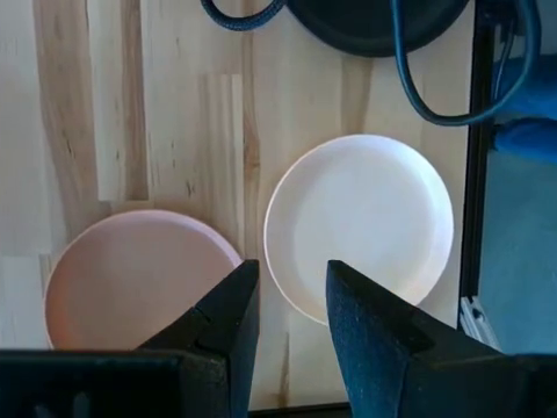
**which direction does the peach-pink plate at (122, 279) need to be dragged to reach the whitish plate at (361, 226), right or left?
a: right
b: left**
a

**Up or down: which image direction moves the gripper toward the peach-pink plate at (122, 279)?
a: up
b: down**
b

